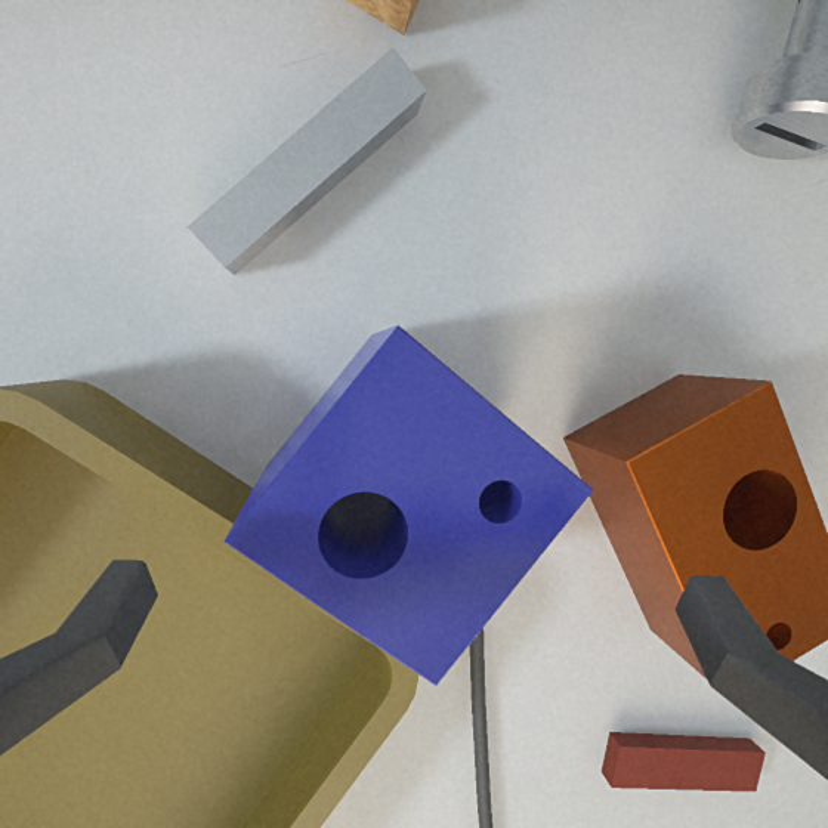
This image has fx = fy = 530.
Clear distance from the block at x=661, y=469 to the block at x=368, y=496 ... 2.6cm
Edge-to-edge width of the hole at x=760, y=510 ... 2.7cm
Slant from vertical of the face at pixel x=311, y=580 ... 90 degrees
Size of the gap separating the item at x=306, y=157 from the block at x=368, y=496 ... 4.6cm
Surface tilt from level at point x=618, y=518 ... 90 degrees
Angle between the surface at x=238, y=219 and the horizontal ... 0 degrees
